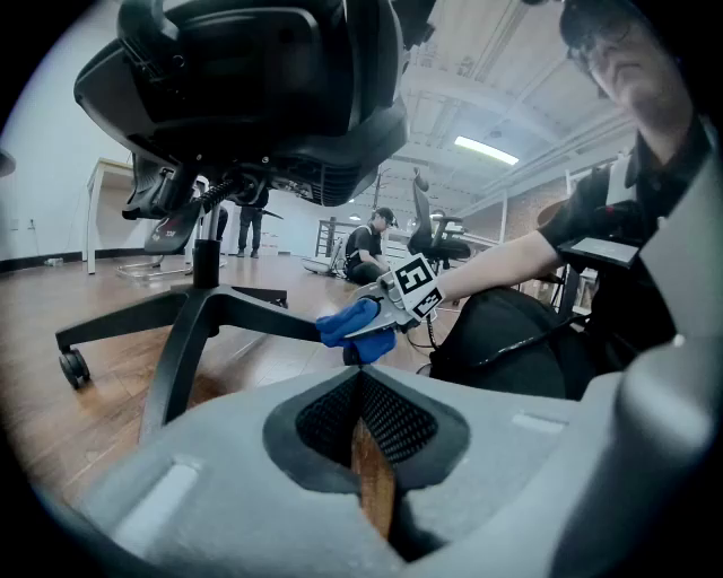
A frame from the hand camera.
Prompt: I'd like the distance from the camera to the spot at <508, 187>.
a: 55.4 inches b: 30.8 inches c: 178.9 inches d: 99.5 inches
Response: d

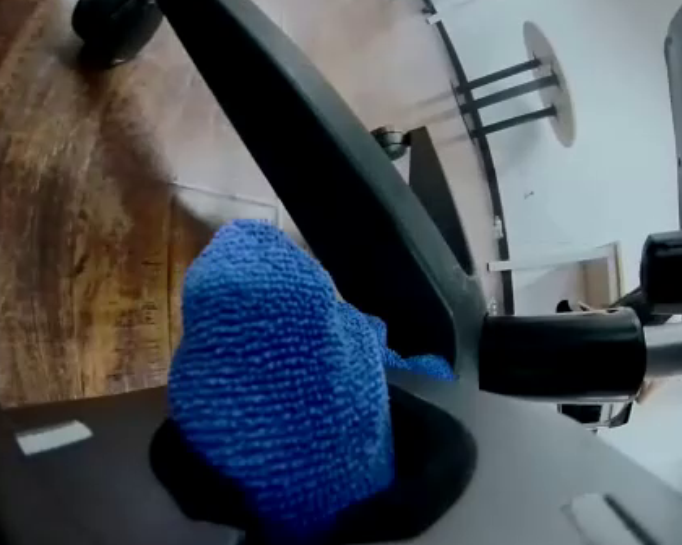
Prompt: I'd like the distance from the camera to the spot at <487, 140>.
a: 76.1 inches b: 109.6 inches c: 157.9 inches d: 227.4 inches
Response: a

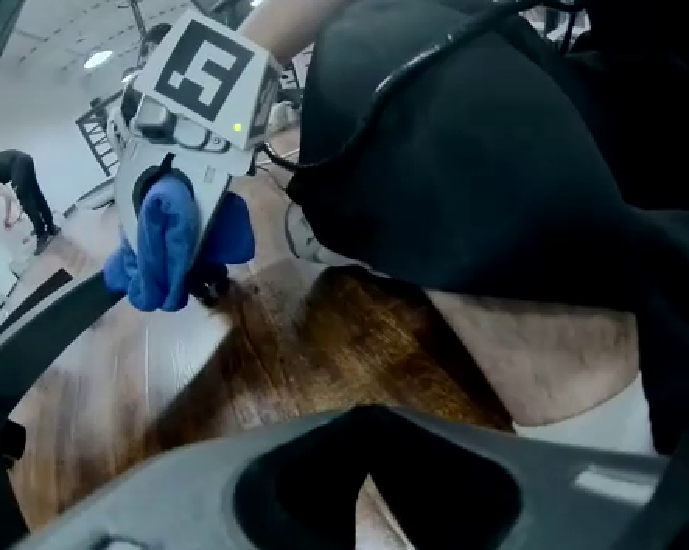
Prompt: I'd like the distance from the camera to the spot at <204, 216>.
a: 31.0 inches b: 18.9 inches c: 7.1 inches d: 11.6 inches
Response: c

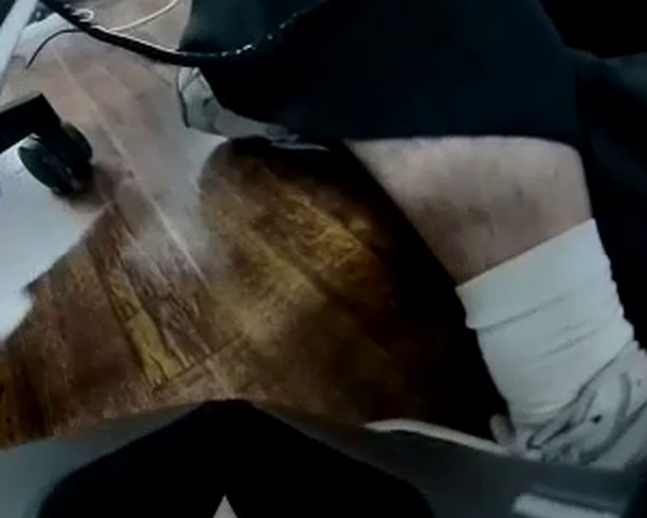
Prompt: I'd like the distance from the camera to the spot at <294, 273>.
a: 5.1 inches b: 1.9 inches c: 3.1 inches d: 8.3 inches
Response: d

